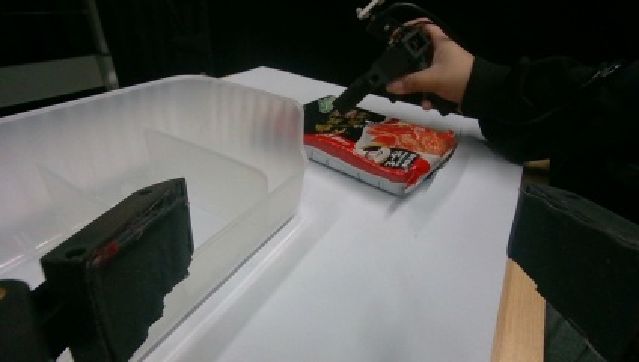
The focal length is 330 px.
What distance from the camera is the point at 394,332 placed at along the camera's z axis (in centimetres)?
19.8

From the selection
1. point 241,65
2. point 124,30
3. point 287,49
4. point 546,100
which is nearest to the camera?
point 546,100

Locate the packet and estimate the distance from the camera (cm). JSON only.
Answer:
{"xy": [380, 148], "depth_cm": 32.9}

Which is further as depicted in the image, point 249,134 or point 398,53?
point 398,53

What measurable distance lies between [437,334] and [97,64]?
6.202ft

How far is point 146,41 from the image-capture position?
7.203ft

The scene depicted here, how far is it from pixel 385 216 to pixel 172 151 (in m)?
0.188

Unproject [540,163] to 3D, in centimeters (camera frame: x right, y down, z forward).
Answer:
(28.7, -2.2, 41.8)

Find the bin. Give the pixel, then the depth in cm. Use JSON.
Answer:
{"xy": [149, 151], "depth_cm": 28.3}

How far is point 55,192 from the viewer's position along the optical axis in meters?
0.220

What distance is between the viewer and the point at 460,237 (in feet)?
0.908

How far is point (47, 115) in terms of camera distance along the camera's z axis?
214 mm

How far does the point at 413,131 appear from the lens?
35.4cm

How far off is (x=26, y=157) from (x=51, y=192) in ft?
0.089

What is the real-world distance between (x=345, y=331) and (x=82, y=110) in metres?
0.236

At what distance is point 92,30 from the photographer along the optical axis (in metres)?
1.473

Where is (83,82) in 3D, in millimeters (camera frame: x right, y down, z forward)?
(-1122, -471, 1549)

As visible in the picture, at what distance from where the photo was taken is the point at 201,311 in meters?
0.199

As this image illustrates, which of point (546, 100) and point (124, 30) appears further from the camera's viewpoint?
point (124, 30)
